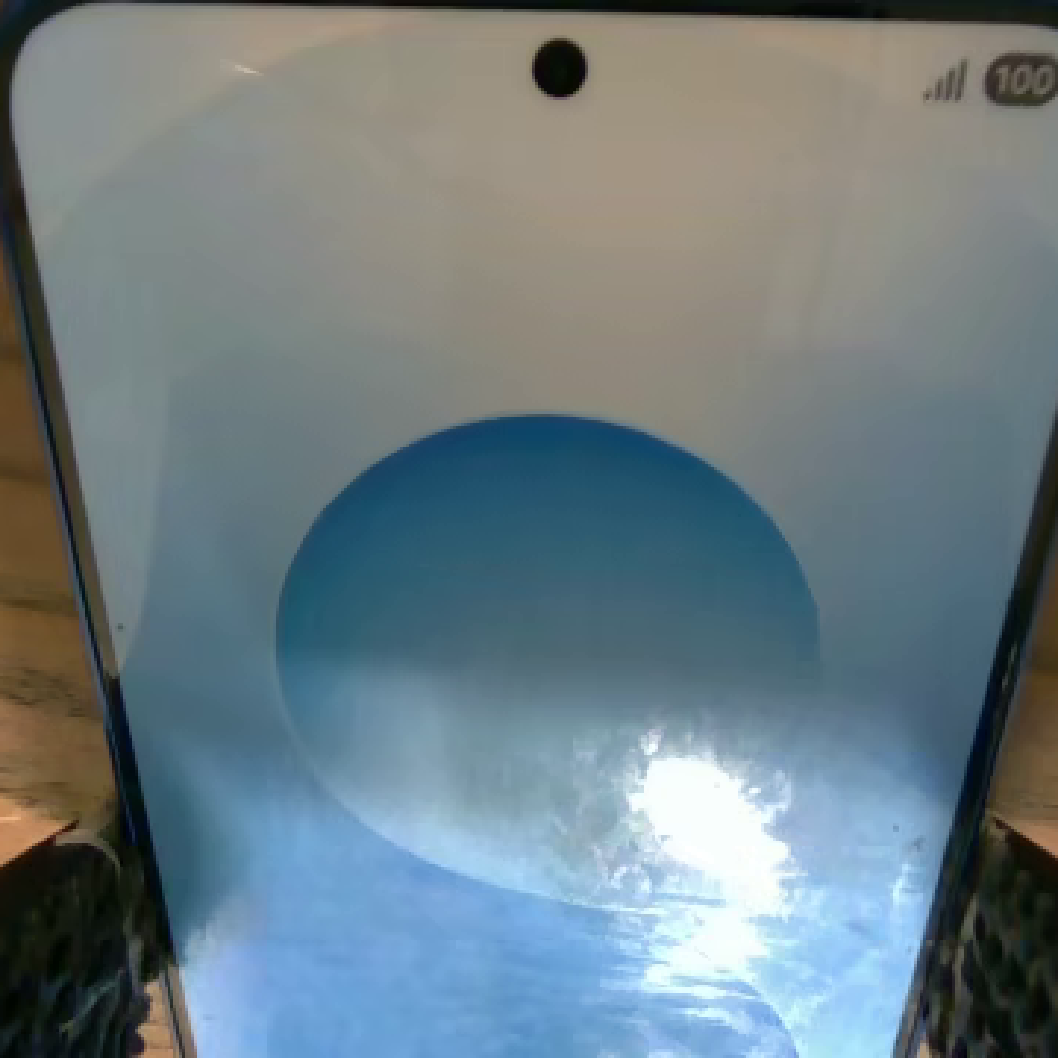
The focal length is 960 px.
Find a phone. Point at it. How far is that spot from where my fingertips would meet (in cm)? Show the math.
Where the fingertips would meet: pixel (547, 868), depth ~ 9.5 cm
Phone: pixel (565, 307), depth ~ 6.4 cm
Forward = object depth - fingertip depth = 6.4 - 9.5 = -3.1 cm
Right of the fingertips ~ 0.2 cm
Down from the fingertips ~ -4.9 cm
Straight-line distance = sqrt(forward**2 + right**2 + down**2) = sqrt((-3.1)**2 + 0.2**2 + (-4.9)**2) = 5.8 cm
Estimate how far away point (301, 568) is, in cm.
7.4
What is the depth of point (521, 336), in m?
0.065
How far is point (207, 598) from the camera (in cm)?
7.6
